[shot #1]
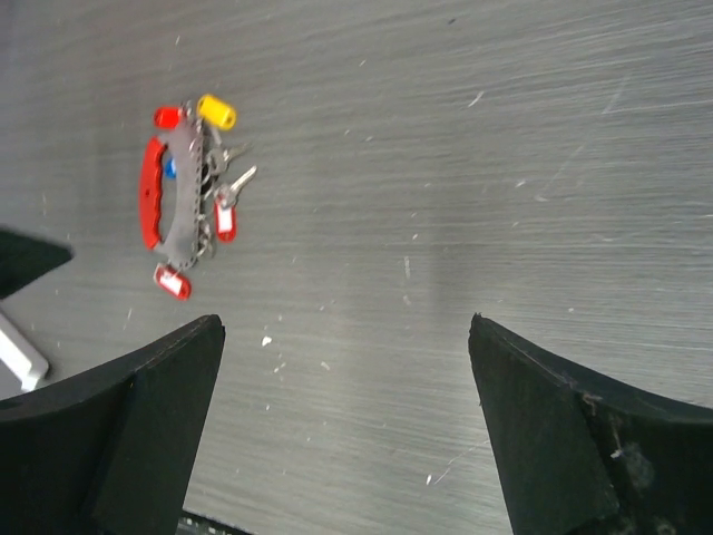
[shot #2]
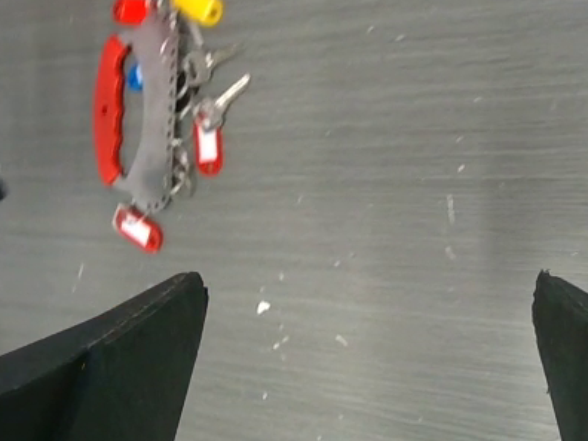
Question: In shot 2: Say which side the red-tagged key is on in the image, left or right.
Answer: Left

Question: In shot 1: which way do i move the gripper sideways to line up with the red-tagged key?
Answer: Left

